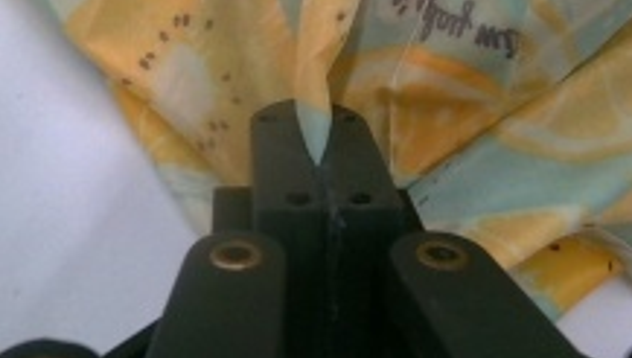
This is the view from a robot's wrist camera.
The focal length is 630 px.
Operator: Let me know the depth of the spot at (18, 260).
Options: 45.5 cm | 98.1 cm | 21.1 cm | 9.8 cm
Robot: 9.8 cm
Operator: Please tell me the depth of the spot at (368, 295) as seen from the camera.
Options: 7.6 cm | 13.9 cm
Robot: 7.6 cm
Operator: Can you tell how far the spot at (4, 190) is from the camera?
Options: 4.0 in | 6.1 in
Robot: 4.0 in
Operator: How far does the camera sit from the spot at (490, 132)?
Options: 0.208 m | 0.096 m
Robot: 0.096 m
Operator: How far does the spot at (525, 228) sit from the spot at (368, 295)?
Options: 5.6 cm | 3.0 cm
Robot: 3.0 cm
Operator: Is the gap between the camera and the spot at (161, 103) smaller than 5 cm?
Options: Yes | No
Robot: No
